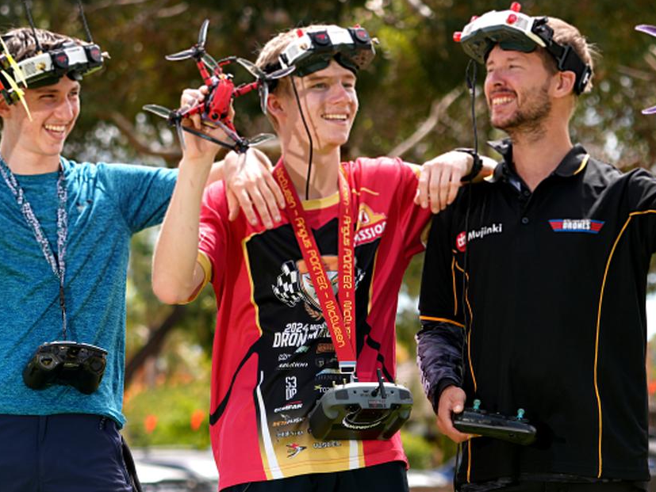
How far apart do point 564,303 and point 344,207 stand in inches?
42.4

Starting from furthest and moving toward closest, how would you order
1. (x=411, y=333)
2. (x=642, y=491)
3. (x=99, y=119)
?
1. (x=411, y=333)
2. (x=99, y=119)
3. (x=642, y=491)

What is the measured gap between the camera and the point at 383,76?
24.1 metres

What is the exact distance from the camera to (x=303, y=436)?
26.3 ft

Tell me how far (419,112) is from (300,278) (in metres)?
20.1

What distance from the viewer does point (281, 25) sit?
2253cm

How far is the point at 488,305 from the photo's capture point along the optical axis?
830cm

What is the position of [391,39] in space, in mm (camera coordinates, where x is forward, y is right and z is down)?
(29765, 844, -2754)

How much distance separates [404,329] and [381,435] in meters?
36.1

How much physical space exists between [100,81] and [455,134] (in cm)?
586

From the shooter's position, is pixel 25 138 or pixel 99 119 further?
pixel 99 119

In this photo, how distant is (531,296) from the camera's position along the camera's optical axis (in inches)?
319

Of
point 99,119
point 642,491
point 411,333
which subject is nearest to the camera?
point 642,491

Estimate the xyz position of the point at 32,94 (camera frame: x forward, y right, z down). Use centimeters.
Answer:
(896, -119, -61)

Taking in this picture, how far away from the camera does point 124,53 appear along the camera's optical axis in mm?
25607

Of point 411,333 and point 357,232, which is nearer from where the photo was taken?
point 357,232

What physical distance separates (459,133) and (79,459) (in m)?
20.7

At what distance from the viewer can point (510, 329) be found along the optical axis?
8.12m

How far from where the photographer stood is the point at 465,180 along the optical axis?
8.94m

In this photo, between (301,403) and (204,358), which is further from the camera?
(204,358)

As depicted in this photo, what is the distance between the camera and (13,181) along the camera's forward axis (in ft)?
29.1

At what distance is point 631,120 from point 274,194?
68.1 feet

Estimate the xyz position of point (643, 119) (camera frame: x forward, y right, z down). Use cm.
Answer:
(2778, 392, -158)
